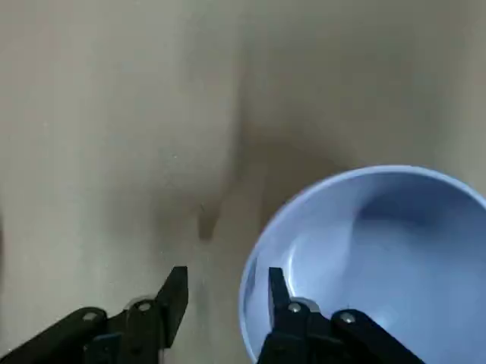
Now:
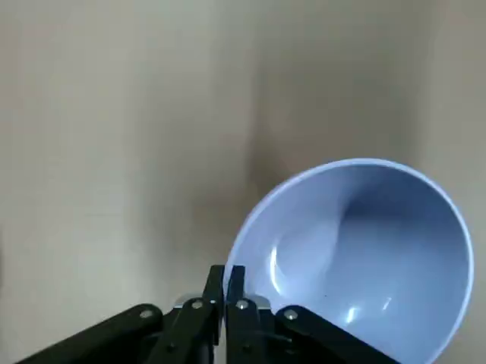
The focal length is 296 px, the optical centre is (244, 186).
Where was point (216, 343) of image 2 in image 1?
on the gripper
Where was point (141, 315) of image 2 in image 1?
on the gripper
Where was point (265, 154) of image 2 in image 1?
[351, 120]
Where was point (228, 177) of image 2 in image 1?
[300, 149]
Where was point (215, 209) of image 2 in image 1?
[281, 191]
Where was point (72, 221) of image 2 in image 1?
[94, 198]
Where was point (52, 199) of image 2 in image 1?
[69, 170]
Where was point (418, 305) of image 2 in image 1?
out of view
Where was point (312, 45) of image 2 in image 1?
out of view
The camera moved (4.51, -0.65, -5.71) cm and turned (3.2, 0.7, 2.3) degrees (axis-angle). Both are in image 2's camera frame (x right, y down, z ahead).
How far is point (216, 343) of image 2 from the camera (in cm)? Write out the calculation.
Match in image 1: it moves with the camera, so can't triangulate
Estimated depth: about 12.0 cm
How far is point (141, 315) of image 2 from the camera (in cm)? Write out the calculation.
Match in image 1: it moves with the camera, so can't triangulate
Estimated depth: about 10.2 cm
